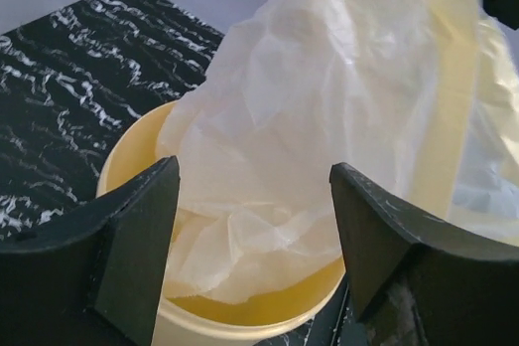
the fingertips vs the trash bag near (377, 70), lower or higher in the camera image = lower
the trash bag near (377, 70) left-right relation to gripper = right
